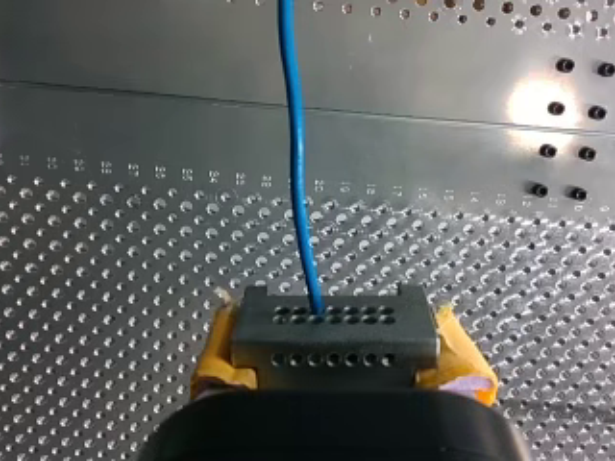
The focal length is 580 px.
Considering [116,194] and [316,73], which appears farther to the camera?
[116,194]

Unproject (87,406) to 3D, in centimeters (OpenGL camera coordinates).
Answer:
(-18.9, -15.1, -50.1)

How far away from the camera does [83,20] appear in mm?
412

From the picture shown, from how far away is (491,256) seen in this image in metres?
0.456

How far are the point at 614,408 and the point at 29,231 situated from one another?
504mm

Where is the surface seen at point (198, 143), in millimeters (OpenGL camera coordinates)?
(-80, 65, -434)

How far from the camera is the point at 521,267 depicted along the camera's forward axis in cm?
45.5

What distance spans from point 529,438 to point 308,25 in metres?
0.389

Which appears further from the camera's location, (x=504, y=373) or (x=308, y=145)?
(x=504, y=373)

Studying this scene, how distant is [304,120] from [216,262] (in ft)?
0.432

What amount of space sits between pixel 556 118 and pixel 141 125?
0.998 feet

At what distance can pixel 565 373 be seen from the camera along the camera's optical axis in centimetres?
48.2

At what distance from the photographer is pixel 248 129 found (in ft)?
1.412

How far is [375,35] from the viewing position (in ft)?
1.345

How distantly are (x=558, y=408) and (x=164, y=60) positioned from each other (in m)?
0.425

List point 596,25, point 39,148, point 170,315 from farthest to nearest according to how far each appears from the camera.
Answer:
point 170,315, point 39,148, point 596,25

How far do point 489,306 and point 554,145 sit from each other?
13.5cm

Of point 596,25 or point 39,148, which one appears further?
point 39,148

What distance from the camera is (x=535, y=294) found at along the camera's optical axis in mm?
461

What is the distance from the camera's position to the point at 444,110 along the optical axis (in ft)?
1.387

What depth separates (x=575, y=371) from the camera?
48.0 cm

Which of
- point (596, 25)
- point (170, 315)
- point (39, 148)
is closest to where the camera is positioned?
point (596, 25)

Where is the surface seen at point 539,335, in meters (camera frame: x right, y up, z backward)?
(0.191, -0.086, -0.471)
